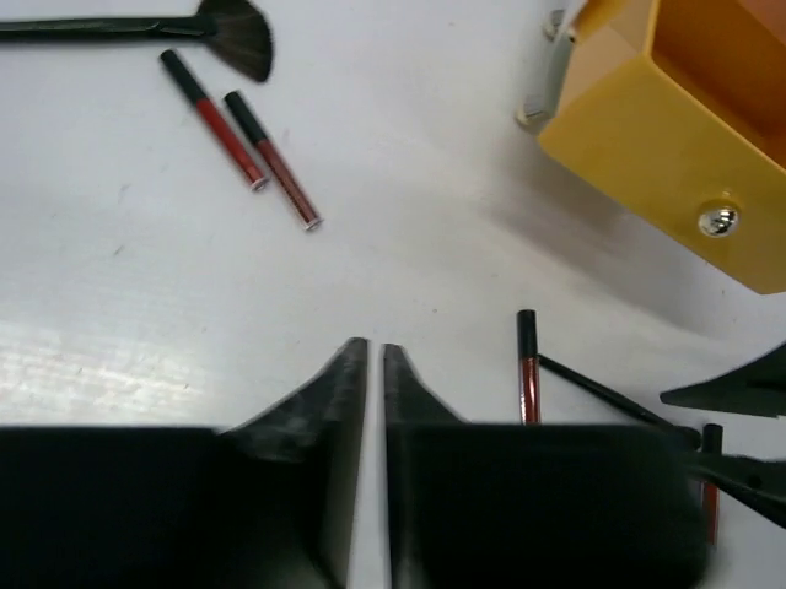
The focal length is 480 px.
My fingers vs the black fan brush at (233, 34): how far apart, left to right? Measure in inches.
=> left by 4.2
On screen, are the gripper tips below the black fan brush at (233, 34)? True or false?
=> true
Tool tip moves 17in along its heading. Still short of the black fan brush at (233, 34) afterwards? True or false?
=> false
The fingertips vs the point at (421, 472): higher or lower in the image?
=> higher
